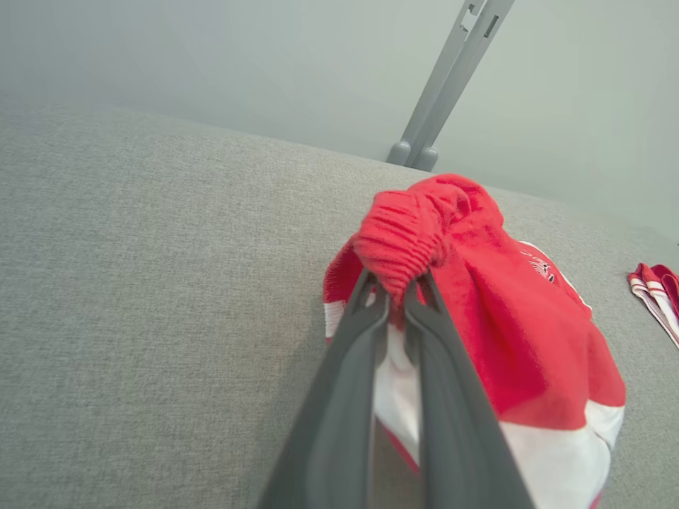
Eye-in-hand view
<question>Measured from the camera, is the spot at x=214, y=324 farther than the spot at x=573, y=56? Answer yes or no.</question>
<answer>No</answer>
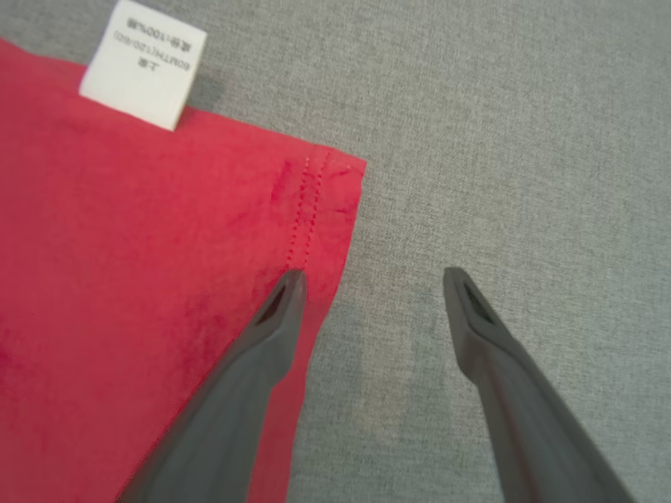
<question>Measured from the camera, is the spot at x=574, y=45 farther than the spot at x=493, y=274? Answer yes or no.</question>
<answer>Yes</answer>
